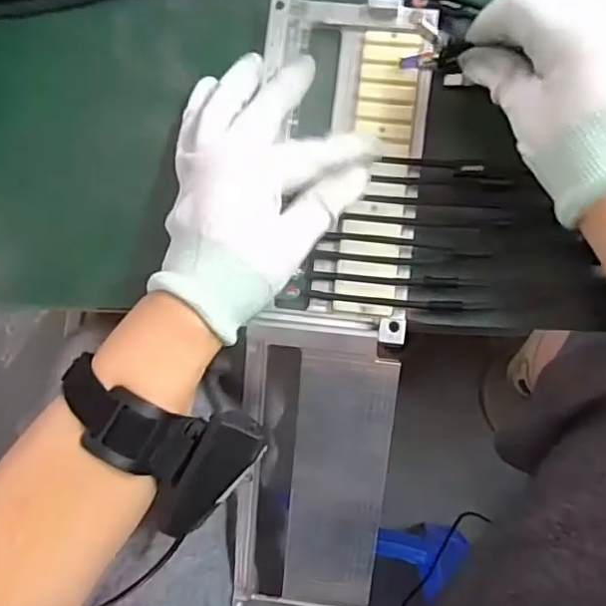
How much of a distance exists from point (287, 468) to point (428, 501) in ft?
2.517

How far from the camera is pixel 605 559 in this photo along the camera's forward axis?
351 mm

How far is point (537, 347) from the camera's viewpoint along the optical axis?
2.398ft

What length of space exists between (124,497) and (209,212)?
152 millimetres

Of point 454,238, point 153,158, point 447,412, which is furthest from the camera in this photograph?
point 447,412

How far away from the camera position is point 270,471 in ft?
1.202

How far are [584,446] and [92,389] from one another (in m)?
0.302

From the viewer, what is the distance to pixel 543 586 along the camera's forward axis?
1.242 ft

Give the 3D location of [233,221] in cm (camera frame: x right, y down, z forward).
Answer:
(-3.4, -4.0, 30.5)

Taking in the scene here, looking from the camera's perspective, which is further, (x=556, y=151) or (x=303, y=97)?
(x=303, y=97)

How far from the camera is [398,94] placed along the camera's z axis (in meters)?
0.365

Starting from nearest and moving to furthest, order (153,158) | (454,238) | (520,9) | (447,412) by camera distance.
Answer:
(520,9) → (454,238) → (153,158) → (447,412)

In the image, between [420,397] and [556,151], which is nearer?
[556,151]

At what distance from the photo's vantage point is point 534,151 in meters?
0.293

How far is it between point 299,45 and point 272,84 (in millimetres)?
36

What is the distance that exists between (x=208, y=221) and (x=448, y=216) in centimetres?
13.8

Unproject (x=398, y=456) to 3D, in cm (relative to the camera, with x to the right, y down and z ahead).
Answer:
(17.1, 27.7, 107.3)

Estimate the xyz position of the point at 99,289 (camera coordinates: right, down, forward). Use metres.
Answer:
(-0.124, -0.008, 0.373)

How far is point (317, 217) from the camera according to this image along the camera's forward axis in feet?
1.059

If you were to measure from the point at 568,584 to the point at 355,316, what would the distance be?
0.217m

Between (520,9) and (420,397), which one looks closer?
(520,9)

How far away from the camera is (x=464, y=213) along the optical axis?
347 mm

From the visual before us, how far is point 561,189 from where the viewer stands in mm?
286
